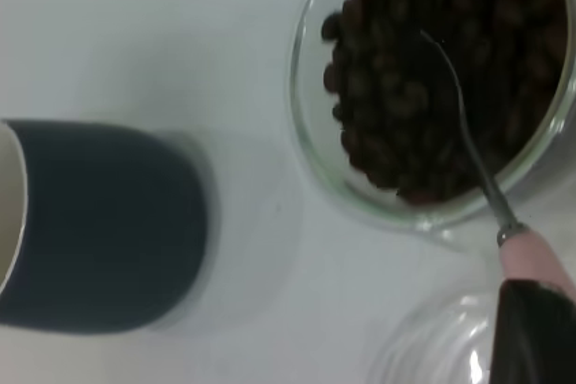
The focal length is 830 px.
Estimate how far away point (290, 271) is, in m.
0.324
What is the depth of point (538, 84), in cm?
18.9
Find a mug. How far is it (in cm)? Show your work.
Pixel: (71, 224)
Edges: (64, 330), (79, 123)
Span in pixels = sqrt((79 - 64)**2 + (330 - 123)**2) = 208 px
Actual span ~ 8.4 cm
Distance from the camera = focal length * actual span / span in pixels = 830 * 8.4 / 208 = 33.5 cm
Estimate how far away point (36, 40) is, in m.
0.503
